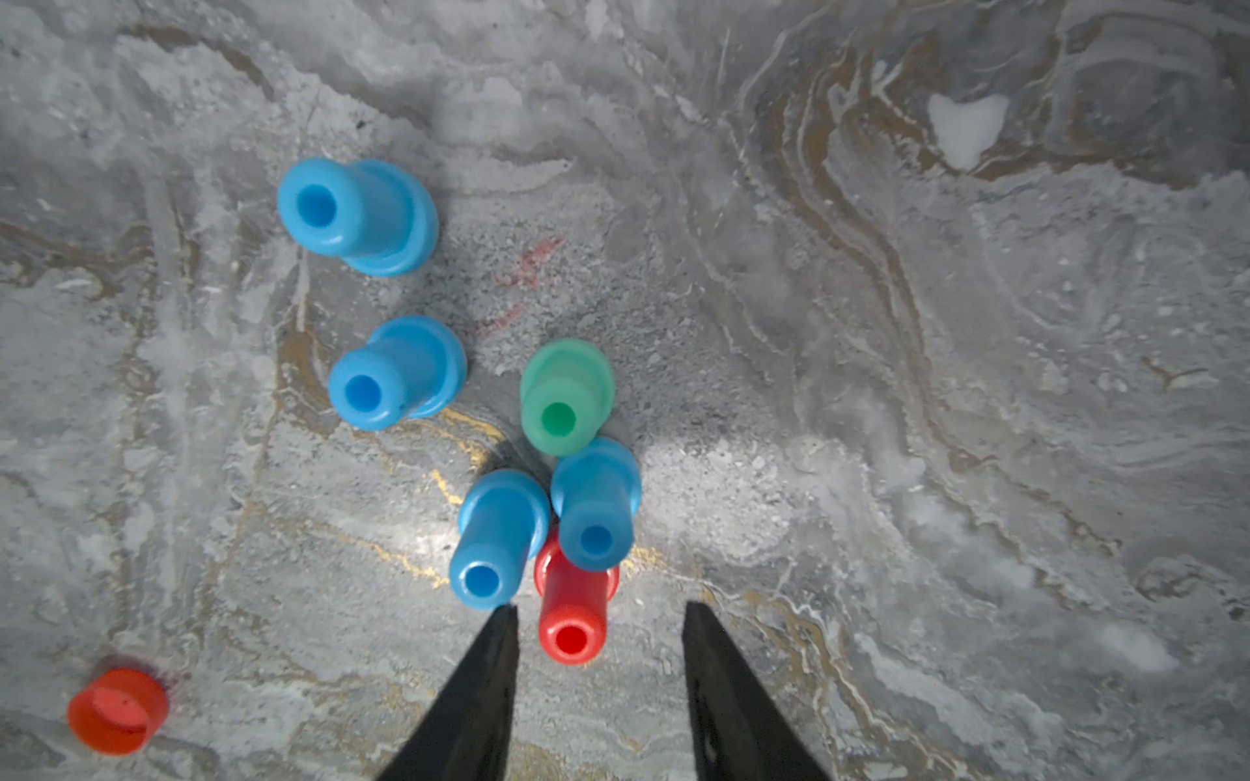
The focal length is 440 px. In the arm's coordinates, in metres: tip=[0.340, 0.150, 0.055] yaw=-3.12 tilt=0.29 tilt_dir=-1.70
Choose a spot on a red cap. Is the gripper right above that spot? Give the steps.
Red cap: pixel (575, 592)
Where the gripper would land: (605, 568)
Offset right in the picture ≈ -0.008 m
Offset up in the picture ≈ -0.003 m
Picture right, in the arm's axes = (cos(yaw), sin(yaw)) = (cos(-3.12), sin(-3.12)) = (-1.000, -0.022)
Picture up, in the arm's axes = (-sin(yaw), cos(yaw)) = (0.022, -1.000)
Move = offset right × picture right + offset up × picture up = -0.008 × (-1.000, -0.022) + (-0.003) × (0.022, -1.000) = (0.008, 0.003) m
New position = tip + move = (0.340, 0.150) + (0.008, 0.003) = (0.348, 0.153) m
Distance to move = √(0.008² + 0.003²) = 0.009 m
Lined up (within 0.02 m)? 0.009 < 0.02, so yes
